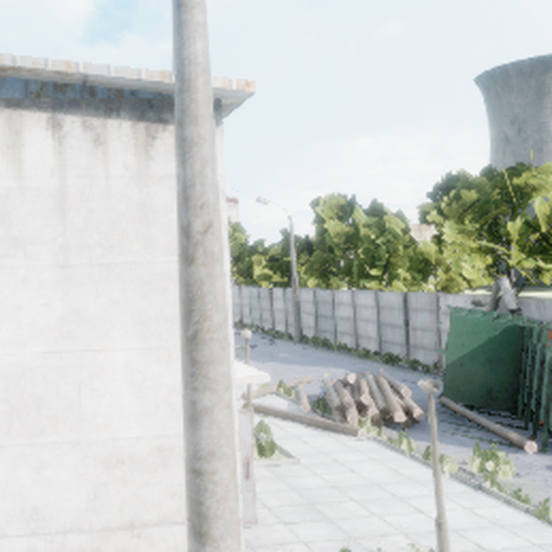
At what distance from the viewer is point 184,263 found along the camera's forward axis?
5425 mm

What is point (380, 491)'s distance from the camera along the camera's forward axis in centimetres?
1737

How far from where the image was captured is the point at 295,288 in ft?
165

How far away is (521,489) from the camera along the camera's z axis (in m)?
16.7

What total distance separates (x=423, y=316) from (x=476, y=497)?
2156 cm

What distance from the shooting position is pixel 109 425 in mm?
10590

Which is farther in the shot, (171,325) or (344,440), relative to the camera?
(344,440)

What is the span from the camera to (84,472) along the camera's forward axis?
10.5m

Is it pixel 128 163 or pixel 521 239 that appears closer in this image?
pixel 128 163

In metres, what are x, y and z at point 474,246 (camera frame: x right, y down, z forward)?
(9.07, -1.72, 36.19)

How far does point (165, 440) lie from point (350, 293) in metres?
35.1

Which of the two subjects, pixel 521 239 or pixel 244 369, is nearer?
pixel 244 369

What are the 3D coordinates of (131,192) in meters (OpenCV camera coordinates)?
(-2.35, -1.35, 10.70)

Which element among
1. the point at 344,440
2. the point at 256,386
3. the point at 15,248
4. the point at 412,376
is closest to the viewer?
the point at 15,248

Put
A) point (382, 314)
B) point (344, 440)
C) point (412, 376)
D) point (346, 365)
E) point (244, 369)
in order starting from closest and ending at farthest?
point (244, 369) < point (344, 440) < point (412, 376) < point (346, 365) < point (382, 314)

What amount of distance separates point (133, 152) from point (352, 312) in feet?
116

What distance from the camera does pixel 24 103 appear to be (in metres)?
10.1

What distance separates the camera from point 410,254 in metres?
46.3

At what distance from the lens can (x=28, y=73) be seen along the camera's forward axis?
9.85m

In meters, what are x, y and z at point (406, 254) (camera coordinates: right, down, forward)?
(7.57, -1.63, 45.78)

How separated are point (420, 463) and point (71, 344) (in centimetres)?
1213

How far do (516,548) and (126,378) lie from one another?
8.03 meters

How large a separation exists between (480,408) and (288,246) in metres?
28.6
